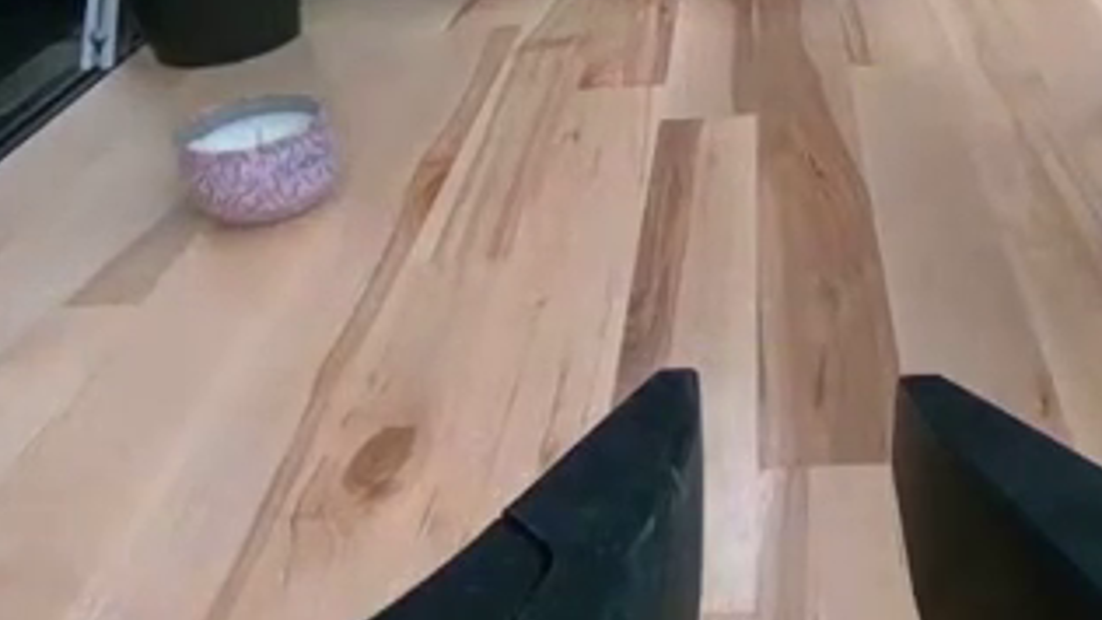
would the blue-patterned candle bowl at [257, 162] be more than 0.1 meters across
Nope.
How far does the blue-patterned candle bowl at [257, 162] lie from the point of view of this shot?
About 448 millimeters.
